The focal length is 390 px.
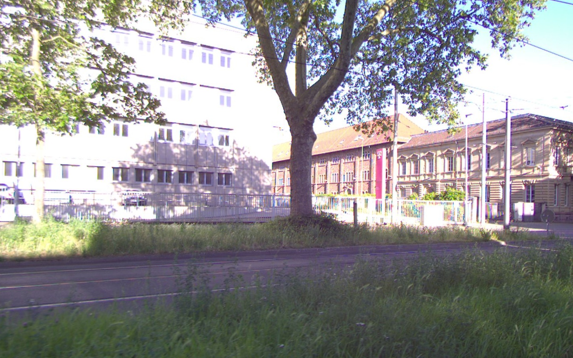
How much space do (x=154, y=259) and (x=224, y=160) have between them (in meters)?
39.1

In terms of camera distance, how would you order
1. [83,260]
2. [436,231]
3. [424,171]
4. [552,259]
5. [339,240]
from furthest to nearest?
1. [424,171]
2. [436,231]
3. [339,240]
4. [83,260]
5. [552,259]

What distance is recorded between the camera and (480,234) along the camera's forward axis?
16263mm

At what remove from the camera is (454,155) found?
5357 centimetres

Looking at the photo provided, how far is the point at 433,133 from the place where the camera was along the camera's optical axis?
200 feet

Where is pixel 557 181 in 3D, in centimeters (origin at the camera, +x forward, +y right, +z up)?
(4405, 3062, -32)

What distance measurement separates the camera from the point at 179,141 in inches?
1806

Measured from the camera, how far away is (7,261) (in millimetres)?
8475

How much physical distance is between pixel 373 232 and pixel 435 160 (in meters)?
45.6

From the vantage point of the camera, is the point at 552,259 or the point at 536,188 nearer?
the point at 552,259

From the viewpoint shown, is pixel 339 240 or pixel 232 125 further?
pixel 232 125

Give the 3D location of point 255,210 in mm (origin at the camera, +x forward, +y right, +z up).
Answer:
(30988, -2485, -2396)

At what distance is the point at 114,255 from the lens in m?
9.45

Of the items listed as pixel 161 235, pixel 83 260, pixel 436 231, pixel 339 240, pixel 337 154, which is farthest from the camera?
pixel 337 154

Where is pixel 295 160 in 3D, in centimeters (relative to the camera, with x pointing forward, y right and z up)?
(1478, 32, 66)

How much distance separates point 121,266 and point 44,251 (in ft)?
6.53

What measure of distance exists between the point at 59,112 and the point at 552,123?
1891 inches

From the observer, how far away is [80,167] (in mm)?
40857

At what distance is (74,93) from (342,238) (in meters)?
9.25

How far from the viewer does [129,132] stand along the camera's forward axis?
4352cm

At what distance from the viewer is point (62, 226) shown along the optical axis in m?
10.2

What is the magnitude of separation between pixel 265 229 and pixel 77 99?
6708 mm

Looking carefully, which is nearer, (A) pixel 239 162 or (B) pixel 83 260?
(B) pixel 83 260
